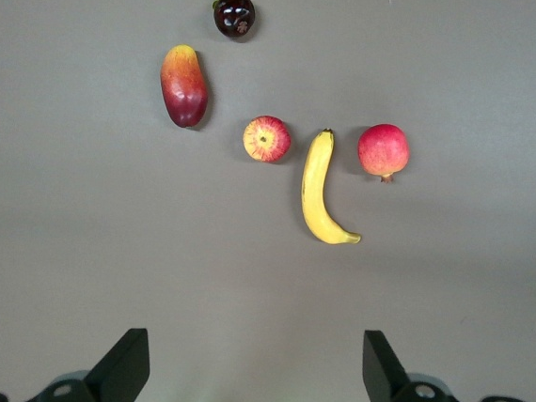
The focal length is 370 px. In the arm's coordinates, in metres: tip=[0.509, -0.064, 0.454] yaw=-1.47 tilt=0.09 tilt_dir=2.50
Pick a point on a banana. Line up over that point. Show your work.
Banana: at (326, 230)
Spot straight below the gripper: (288, 206)
Error right in the image ≈ 0.062 m
Error up in the image ≈ -0.034 m
Image right, in the arm's axes = (cos(yaw), sin(yaw)) = (cos(-1.47), sin(-1.47)) = (0.101, -0.995)
Image up, in the arm's axes = (-sin(yaw), cos(yaw)) = (0.995, 0.101)
Move = error right × image right + error up × image up = 0.062 × (0.101, -0.995) + (-0.034) × (0.995, 0.101) = (-0.028, -0.065) m
Goal = tip + move = (0.509, -0.064) + (-0.028, -0.065) = (0.481, -0.129) m
Distance to move = √((-0.028)² + (-0.065)²) = 0.071 m
Lined up already (within 0.02 m)? 0.071 ≥ 0.02, so no
